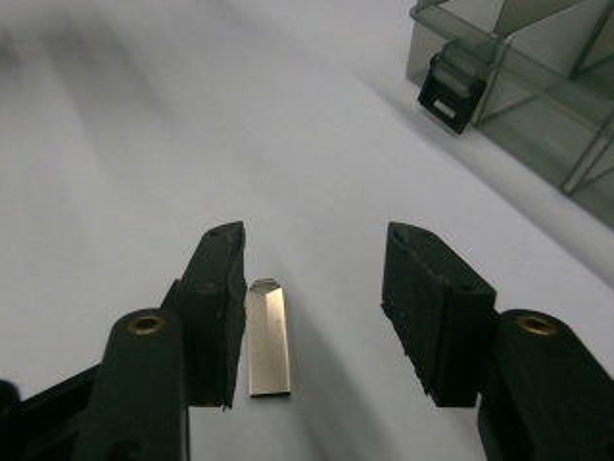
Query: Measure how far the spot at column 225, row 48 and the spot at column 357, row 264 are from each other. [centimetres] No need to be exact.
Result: 16
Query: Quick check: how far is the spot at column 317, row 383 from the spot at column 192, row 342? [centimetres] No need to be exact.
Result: 7
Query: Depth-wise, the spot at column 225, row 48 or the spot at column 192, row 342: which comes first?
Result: spot at column 192, row 342
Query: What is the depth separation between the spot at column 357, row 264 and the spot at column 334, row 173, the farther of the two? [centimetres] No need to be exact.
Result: 3
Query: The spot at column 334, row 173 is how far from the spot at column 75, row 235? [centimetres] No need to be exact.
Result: 11
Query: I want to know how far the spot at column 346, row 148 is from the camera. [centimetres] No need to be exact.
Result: 19
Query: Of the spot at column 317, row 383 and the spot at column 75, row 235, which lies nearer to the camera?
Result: spot at column 317, row 383
